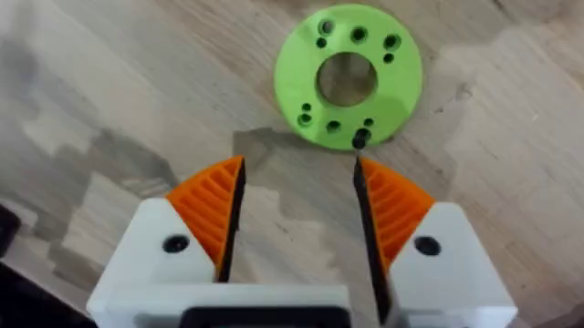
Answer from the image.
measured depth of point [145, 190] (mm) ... 277
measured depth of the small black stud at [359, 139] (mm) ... 215
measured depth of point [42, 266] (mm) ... 329
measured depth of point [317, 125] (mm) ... 217
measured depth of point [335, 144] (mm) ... 221
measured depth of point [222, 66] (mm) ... 229
